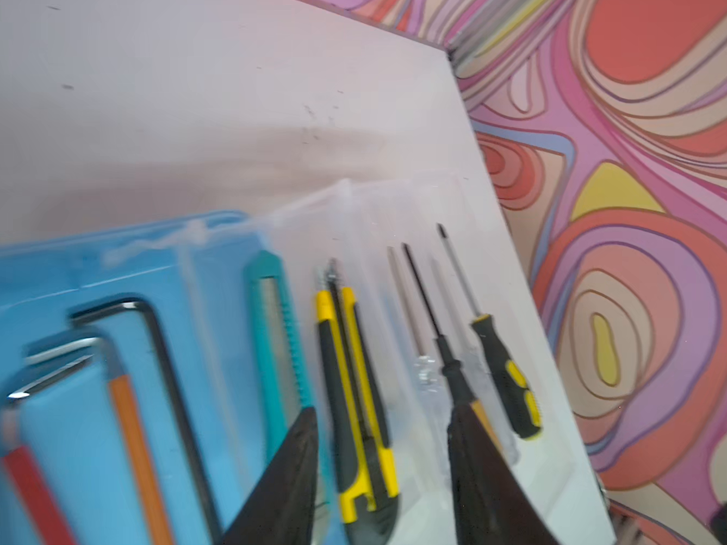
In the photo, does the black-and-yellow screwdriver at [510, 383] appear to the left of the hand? No
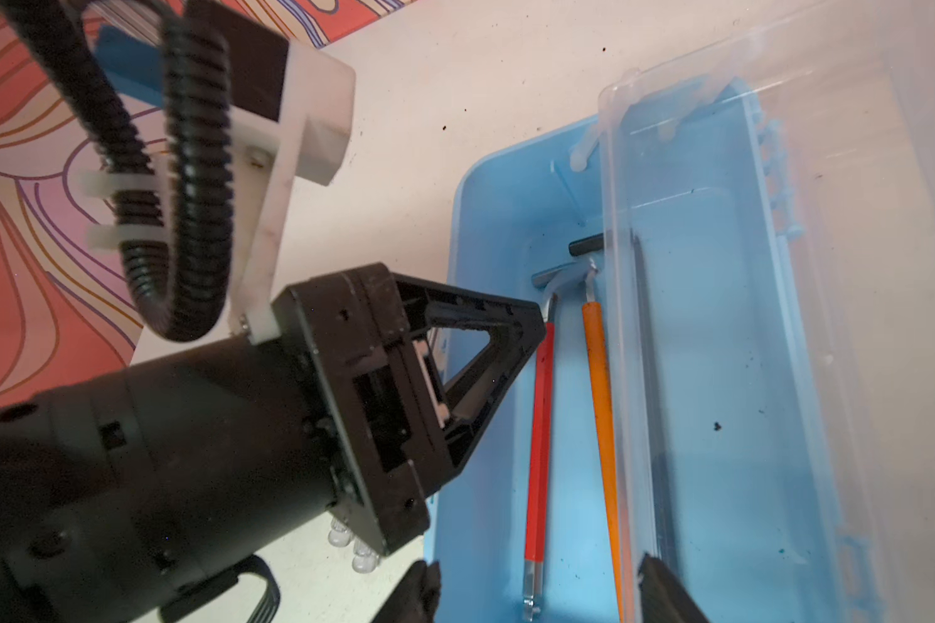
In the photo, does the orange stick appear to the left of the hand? No
